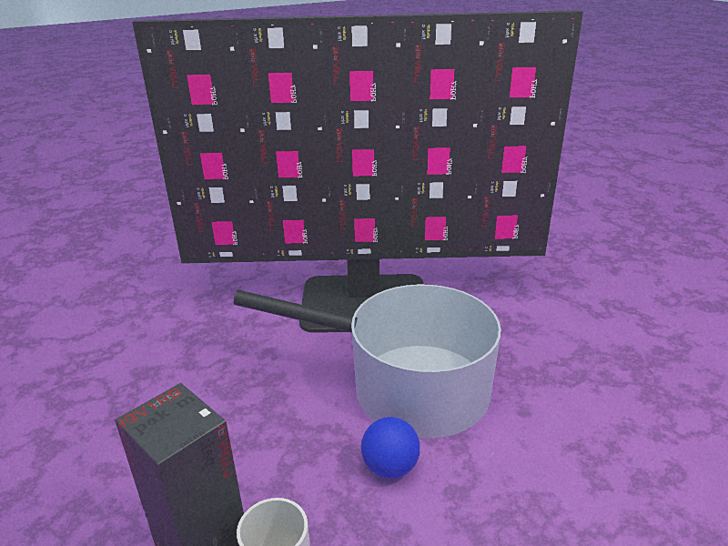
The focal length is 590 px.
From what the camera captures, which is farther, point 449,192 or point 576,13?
point 449,192

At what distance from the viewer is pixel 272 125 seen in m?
0.88

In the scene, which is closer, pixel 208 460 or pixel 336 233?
pixel 208 460

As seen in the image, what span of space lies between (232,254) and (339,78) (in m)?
0.34

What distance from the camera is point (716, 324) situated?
3.214 feet

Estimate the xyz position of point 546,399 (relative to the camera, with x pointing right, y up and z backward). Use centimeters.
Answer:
(25.7, -17.9, -83.5)

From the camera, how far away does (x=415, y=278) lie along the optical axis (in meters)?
1.10

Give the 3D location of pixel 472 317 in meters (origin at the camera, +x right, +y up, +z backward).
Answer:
(0.159, -0.065, -0.869)

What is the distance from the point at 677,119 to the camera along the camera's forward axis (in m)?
1.95

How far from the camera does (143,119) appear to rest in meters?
2.07

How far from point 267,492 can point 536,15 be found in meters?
0.71

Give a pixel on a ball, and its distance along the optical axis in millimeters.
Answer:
[390, 448], 684 millimeters

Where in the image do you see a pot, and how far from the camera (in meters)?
(415,343), 0.937 meters

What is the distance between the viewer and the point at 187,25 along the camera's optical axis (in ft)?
2.67

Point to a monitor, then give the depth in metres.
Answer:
[359,138], 0.895 metres

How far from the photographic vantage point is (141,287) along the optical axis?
3.663 ft

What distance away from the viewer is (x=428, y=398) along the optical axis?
2.427ft

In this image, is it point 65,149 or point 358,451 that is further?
point 65,149

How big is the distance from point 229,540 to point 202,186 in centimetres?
53.6

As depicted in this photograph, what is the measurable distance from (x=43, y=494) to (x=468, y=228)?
702 millimetres
